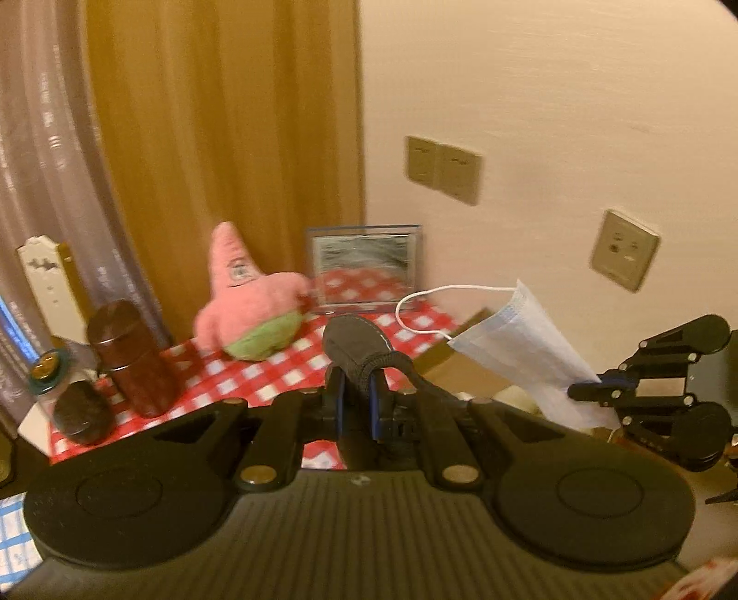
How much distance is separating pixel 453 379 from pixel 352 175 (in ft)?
1.572

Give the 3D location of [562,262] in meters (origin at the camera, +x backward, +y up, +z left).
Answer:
(-0.445, 0.044, -0.299)

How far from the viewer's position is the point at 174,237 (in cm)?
55.3

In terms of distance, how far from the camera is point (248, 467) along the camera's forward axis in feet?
0.202

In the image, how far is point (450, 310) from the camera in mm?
700

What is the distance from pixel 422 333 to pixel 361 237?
221 mm

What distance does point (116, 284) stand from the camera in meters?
1.210

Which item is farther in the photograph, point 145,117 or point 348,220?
point 348,220

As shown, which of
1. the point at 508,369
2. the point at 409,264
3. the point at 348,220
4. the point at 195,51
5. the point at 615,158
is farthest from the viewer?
the point at 348,220

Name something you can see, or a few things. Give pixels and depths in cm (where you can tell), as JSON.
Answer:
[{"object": "mirror", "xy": [364, 267]}, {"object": "dark mask", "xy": [355, 346], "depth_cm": 16.1}]

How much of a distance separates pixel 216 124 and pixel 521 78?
485 millimetres

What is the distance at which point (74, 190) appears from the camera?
36.89 inches

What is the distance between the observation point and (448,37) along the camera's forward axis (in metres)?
0.418

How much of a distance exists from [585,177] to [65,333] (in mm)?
1425

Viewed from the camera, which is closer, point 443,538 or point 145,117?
point 443,538

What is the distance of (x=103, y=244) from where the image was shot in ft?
3.643

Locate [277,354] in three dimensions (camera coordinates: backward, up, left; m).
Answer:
(-0.630, -0.117, 0.155)

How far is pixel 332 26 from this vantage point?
51.6 cm
